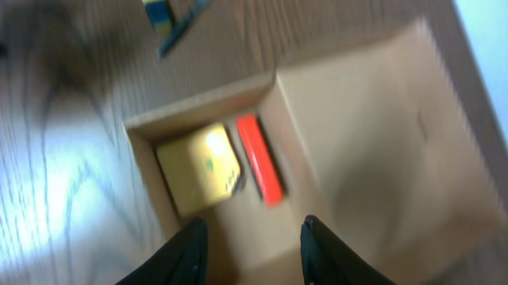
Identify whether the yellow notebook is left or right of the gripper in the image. left
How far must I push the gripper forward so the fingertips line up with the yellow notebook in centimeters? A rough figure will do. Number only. 18
